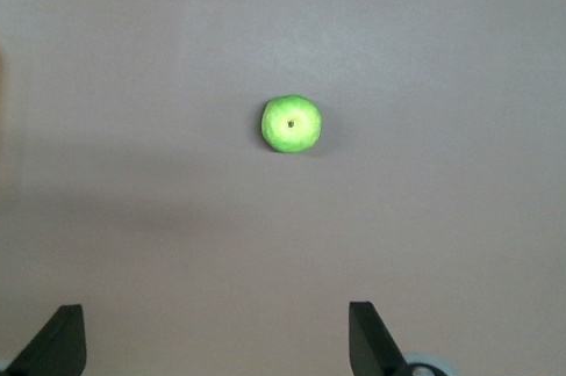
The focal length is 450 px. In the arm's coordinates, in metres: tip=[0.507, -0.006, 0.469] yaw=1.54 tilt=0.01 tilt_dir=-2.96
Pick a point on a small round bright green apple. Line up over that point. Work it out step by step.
Small round bright green apple: at (292, 117)
Where the gripper would land: (236, 153)
Offset right in the picture ≈ 0.071 m
Offset up in the picture ≈ 0.053 m
Picture right, in the arm's axes = (cos(yaw), sin(yaw)) = (cos(1.54), sin(1.54)) = (0.031, 1.000)
Picture up, in the arm's axes = (-sin(yaw), cos(yaw)) = (-1.000, 0.031)
Move = offset right · picture right + offset up · picture up = 0.071 · (0.031, 1.000) + 0.053 · (-1.000, 0.031) = (-0.051, 0.073) m
Goal = tip + move = (0.507, -0.006) + (-0.051, 0.073) = (0.456, 0.067) m
Length of the move = √((-0.051)² + 0.073²) = 0.089 m
Lined up already (within 0.02 m)? 0.089 ≥ 0.02, so no
